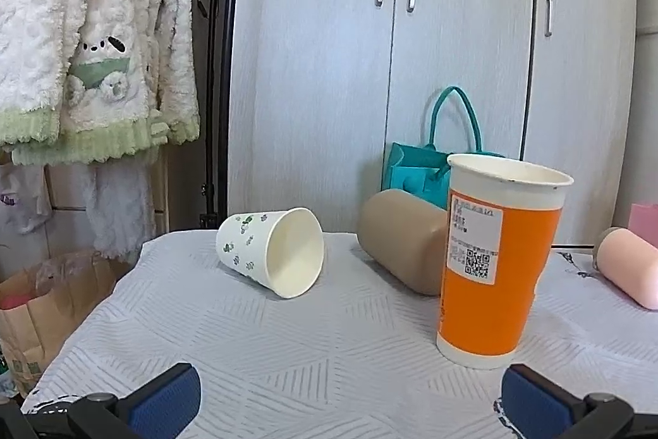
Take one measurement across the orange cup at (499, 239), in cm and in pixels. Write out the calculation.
Physical size ≈ 14.1 cm
Opposite edges: (480, 368), (512, 160)
Size in pixels = √((512 − 480)² + (368 − 160)²) = 210 px
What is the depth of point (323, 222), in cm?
105.0
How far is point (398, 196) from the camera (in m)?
0.439
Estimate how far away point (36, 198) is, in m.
1.018
